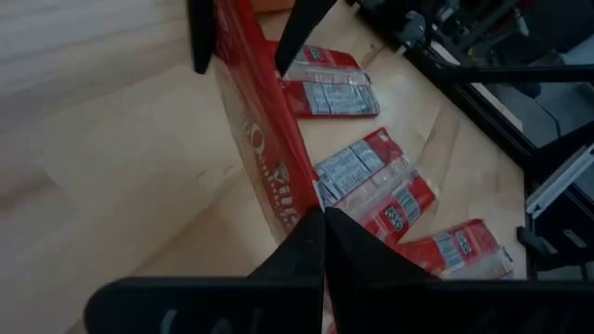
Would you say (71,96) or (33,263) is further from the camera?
(71,96)

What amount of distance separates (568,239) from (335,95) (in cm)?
53.6

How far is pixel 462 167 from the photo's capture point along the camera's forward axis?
1.412ft

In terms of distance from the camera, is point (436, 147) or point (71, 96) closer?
point (71, 96)

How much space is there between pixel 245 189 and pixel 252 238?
4.0 cm

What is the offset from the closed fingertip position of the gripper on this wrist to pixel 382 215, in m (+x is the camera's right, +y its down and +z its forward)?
(0.068, 0.024, 0.169)

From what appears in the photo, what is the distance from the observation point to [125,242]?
183 millimetres

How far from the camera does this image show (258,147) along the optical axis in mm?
127

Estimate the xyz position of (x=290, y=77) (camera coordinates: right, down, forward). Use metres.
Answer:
(-0.009, -0.098, 0.318)

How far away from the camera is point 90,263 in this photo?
0.17 meters

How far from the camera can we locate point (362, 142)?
1.057 feet

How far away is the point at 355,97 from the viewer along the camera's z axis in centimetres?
36.1

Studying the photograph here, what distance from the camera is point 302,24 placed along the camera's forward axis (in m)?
0.13

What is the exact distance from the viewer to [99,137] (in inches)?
8.11

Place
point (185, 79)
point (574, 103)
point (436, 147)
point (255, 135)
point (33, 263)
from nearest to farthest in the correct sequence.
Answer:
1. point (255, 135)
2. point (33, 263)
3. point (185, 79)
4. point (436, 147)
5. point (574, 103)

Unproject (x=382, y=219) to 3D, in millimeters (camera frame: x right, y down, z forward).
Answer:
(77, 46, 277)

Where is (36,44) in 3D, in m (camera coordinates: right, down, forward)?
(-0.191, -0.091, 0.217)

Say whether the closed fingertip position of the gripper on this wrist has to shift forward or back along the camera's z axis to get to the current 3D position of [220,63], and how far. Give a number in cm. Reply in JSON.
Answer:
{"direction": "forward", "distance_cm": 3.5}

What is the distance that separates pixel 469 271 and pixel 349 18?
1.371 ft

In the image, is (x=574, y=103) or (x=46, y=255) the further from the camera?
(x=574, y=103)

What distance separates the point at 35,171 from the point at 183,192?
85mm

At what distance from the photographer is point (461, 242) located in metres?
0.32

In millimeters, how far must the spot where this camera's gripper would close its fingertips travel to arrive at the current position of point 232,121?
74

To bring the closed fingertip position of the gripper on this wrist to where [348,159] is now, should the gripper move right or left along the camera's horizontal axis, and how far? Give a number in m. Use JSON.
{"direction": "right", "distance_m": 0.039}

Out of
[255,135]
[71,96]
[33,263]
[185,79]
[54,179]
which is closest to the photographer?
[255,135]

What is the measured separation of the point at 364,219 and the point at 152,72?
0.22 meters

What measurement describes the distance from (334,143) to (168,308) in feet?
0.97
